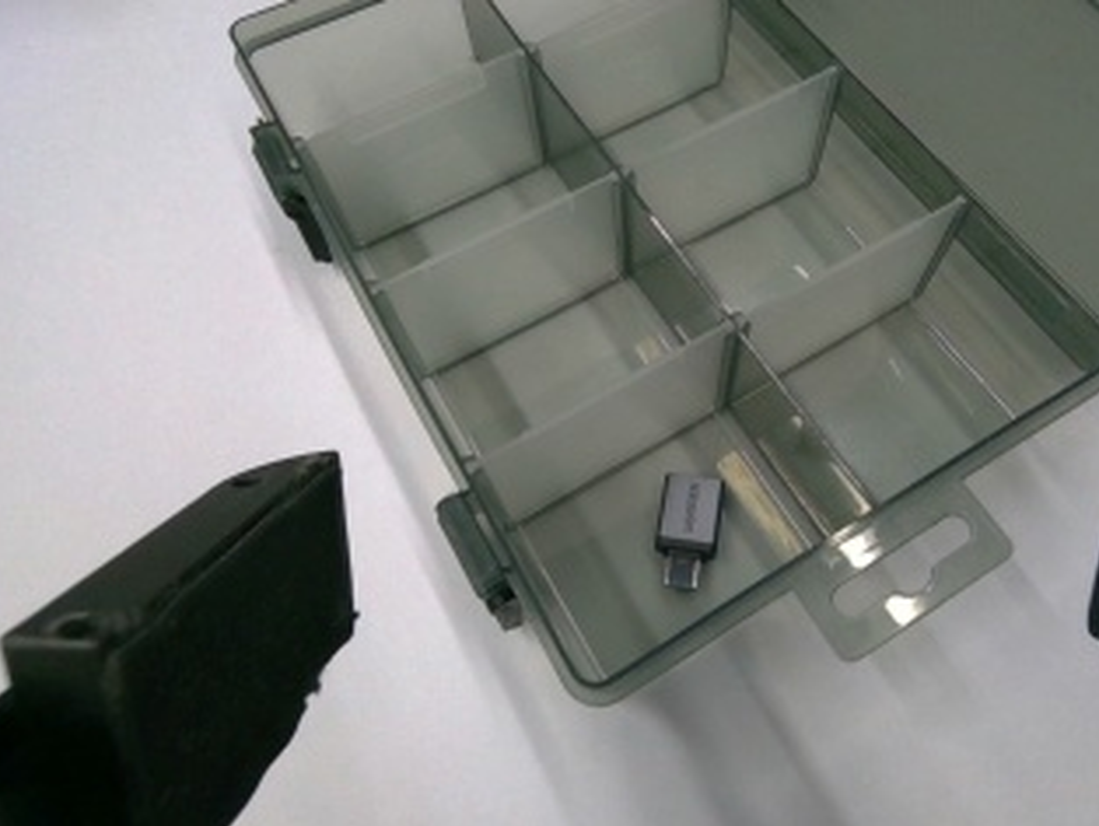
(1) Does the small grey USB adapter measure less than 2.7 centimetres from side to side? Write 1 for yes and 0 for no.
Solution: 1
(2) So how far away from us is the small grey USB adapter in this picture? Round it. Spell it out.
Solution: eighteen centimetres
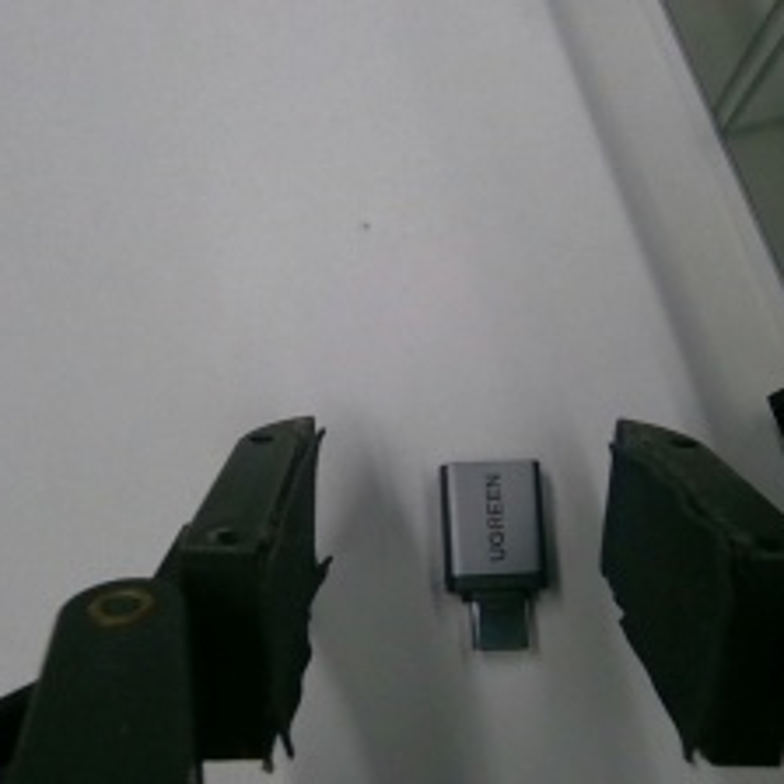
(3) So how far away from us is the grey usb adapter in this picture? Round it. Spell it out.
Solution: eleven centimetres
